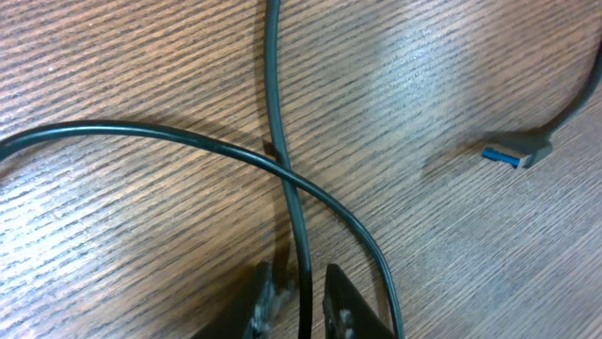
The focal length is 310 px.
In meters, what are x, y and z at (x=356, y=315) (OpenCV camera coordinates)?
(0.011, 0.030, 0.062)

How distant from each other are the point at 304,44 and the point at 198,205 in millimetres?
62

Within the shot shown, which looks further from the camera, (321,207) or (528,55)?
(528,55)

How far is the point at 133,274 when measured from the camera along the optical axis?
88mm

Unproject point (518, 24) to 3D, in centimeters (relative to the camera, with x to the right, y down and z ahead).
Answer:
(9.2, -6.2, 12.8)

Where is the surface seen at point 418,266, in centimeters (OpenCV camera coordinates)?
(4.6, 3.7, 11.9)

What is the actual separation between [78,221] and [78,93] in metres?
0.035

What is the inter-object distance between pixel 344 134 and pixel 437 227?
0.055m

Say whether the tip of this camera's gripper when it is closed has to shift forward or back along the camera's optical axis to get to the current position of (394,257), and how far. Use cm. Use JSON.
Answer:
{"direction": "forward", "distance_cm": 2.0}

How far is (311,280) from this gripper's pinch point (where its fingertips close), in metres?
0.009

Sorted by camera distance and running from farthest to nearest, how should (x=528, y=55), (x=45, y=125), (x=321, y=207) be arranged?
1. (x=528, y=55)
2. (x=321, y=207)
3. (x=45, y=125)

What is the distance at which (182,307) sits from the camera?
0.306 feet

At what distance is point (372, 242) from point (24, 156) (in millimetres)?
106

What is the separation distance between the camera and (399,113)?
0.113 meters

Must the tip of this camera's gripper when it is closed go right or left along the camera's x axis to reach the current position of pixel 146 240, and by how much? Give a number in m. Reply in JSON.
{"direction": "left", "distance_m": 0.045}

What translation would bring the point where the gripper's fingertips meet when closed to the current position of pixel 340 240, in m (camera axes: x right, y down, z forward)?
(0.015, -0.009, 0.013)

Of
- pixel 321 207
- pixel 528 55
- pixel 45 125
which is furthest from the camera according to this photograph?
pixel 528 55

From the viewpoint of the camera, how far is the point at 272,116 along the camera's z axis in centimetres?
9.6

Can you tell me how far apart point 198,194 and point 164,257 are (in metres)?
0.021

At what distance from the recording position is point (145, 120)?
87 millimetres

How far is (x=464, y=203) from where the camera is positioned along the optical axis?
12.4 cm

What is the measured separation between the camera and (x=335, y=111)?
0.344 feet

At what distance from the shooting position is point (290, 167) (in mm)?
99

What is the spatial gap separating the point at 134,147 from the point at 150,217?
2.1 cm

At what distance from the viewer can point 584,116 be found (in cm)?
14.4

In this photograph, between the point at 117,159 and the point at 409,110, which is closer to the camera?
the point at 117,159

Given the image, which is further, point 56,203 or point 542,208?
point 542,208
